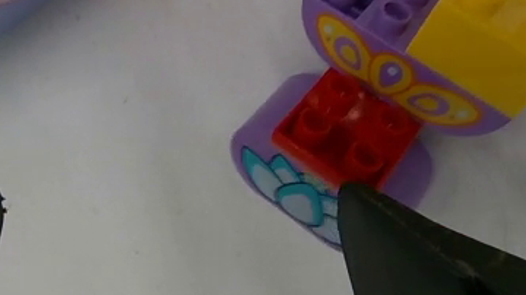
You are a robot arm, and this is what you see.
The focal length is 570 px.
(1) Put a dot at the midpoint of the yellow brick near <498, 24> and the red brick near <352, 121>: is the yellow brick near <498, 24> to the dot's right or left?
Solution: Right.
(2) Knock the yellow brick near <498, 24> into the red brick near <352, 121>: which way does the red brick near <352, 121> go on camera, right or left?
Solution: Left.
